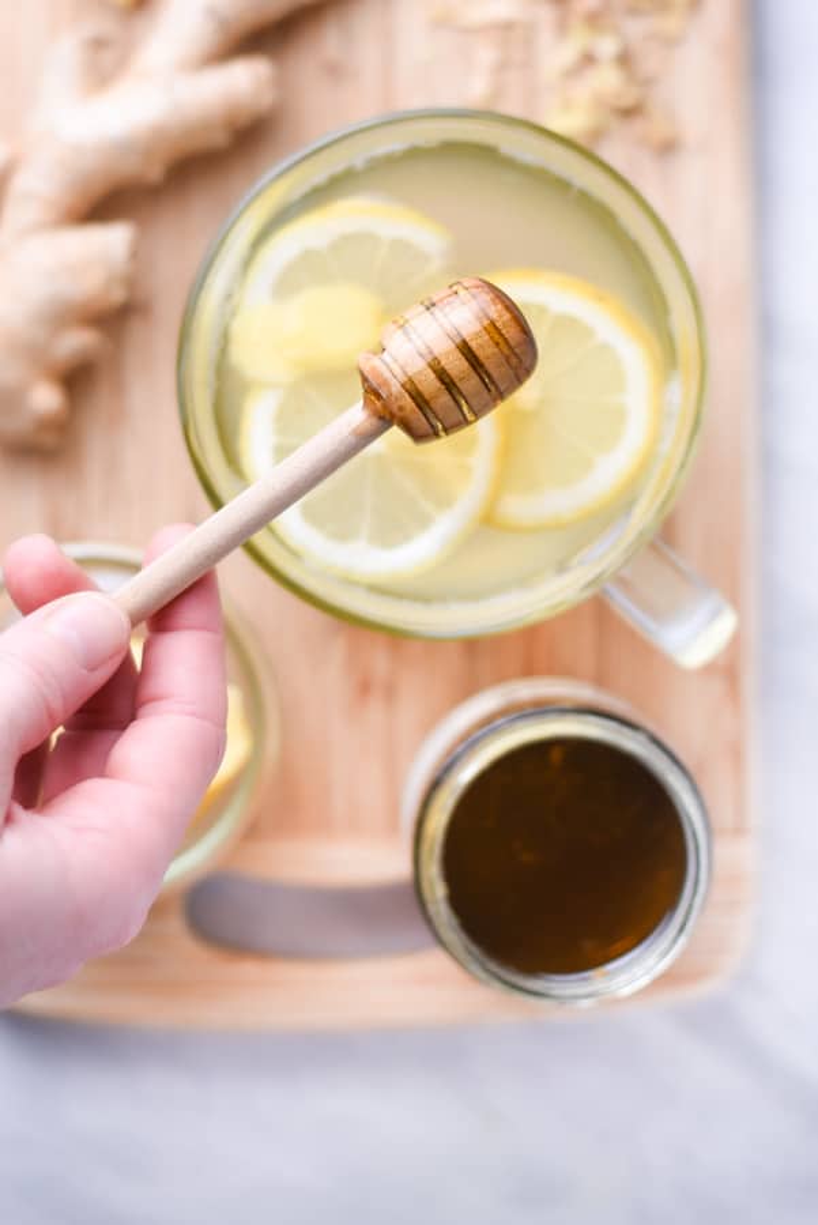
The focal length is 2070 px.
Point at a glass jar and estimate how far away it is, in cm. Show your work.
Position in the image: (505, 735)
Edge pixels: (472, 697), (644, 986)
Span in the image = √((644 − 472)² + (986 − 697)²) = 336 px
Real span ≈ 6.9 cm
Distance = focal length × real span / span in the image = 2070 × 6.9 / 336 = 42.5 cm
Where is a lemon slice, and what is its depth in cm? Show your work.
Position in the image: (372, 486)
Edge pixels: (241, 437), (478, 521)
Span in the image = √((478 − 241)² + (521 − 437)²) = 251 px
Real span ≈ 5.1 cm
Distance = focal length × real span / span in the image = 2070 × 5.1 / 251 = 42.1 cm
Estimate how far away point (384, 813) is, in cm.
45.7
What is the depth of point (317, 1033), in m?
0.464
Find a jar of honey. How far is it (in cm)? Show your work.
Position in the image: (555, 841)
Edge pixels: (477, 694), (637, 988)
Span in the image = √((637 − 477)² + (988 − 694)²) = 335 px
Real span ≈ 7.0 cm
Distance = focal length × real span / span in the image = 2070 × 7.0 / 335 = 43.3 cm
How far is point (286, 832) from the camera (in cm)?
45.7
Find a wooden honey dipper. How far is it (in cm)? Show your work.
Position in the image: (400, 392)
Edge pixels: (123, 609), (519, 311)
Span in the image = √((519 − 123)² + (609 − 311)²) = 496 px
Real span ≈ 8.7 cm
Distance = focal length × real span / span in the image = 2070 × 8.7 / 496 = 36.3 cm
